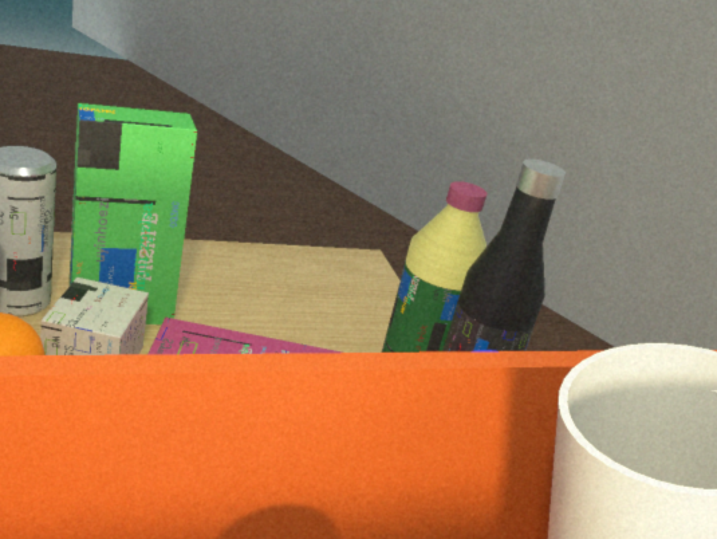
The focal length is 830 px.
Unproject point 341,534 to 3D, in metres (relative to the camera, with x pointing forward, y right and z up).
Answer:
(0.375, -0.008, -0.120)

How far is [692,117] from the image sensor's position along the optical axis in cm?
249.2

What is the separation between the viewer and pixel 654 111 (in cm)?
256.8

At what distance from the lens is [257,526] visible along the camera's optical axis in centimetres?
35.6

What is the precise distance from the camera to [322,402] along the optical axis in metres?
0.332

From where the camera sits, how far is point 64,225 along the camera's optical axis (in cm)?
275.7

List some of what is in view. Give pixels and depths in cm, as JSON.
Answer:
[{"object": "can", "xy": [20, 227], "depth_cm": 64.9}, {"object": "box", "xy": [132, 200], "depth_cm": 65.9}]

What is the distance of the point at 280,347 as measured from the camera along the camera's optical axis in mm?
691

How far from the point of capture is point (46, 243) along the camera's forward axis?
2.208ft

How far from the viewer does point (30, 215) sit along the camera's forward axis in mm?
648

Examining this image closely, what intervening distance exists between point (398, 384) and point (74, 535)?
0.467 ft

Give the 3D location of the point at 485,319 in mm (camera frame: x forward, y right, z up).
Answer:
(604, 92, -37)
